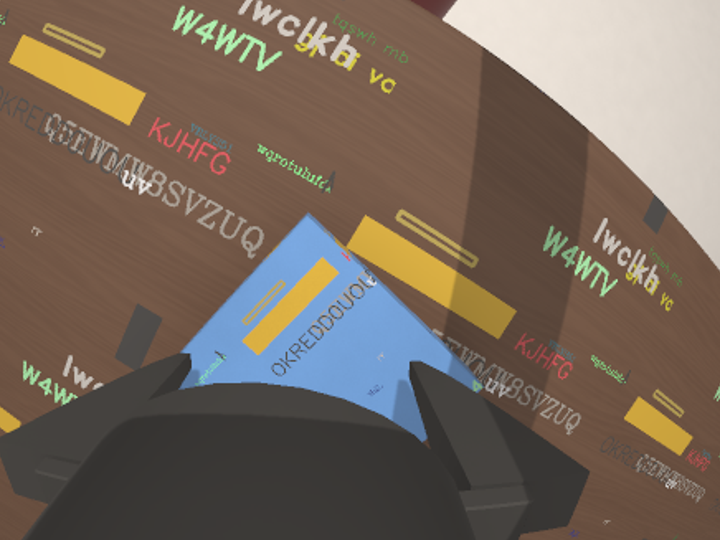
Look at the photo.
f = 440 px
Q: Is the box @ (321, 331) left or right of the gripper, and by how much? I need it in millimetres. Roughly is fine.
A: 8 millimetres to the right
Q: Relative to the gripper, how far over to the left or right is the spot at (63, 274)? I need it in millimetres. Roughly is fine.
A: 118 millimetres to the left
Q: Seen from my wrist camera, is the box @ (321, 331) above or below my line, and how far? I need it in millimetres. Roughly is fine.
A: 8 millimetres up
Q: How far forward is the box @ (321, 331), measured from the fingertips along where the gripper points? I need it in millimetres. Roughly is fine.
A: 15 millimetres
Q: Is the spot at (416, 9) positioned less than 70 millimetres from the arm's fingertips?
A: no
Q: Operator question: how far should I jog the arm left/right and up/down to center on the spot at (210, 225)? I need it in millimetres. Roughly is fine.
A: 40 millimetres to the left, 46 millimetres up
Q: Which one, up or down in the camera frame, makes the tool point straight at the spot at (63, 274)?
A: up
